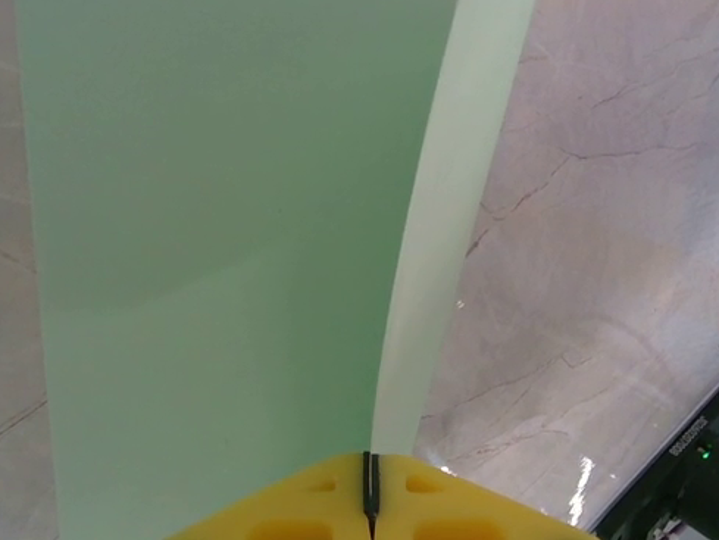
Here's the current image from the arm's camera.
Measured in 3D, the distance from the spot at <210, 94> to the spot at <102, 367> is 5.3 centimeters.
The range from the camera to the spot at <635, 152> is 20.3 centimeters.
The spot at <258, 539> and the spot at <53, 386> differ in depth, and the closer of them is the spot at <258, 539>.
